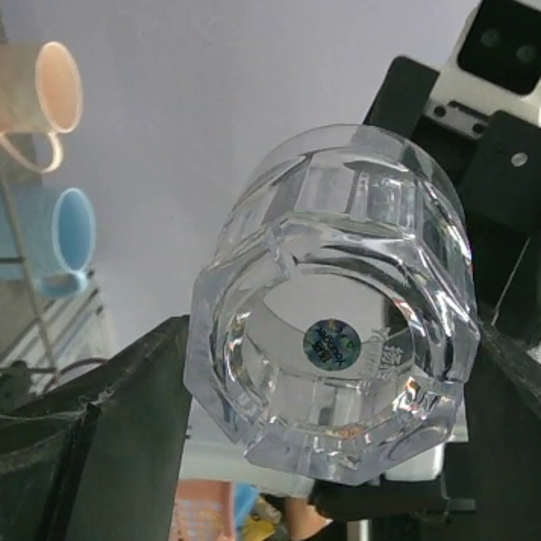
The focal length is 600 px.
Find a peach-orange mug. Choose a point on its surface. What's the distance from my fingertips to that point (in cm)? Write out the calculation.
Where the fingertips would meet: pixel (323, 329), depth ≈ 14.9 cm
Peach-orange mug: pixel (31, 84), depth ≈ 55.0 cm
Ahead = object depth - fingertip depth = 55.0 - 14.9 = 40.1 cm
Right of the fingertips ≈ -28.0 cm
Down from the fingertips ≈ -18.3 cm
Total distance = sqrt(ahead^2 + right^2 + down^2) = sqrt(40.1^2 + (-28.0)^2 + (-18.3)^2) = 52.2 cm
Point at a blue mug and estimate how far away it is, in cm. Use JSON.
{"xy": [56, 217], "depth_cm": 58.7}
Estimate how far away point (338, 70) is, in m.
0.722
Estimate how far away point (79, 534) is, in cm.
7.8
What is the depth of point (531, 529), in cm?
8.9
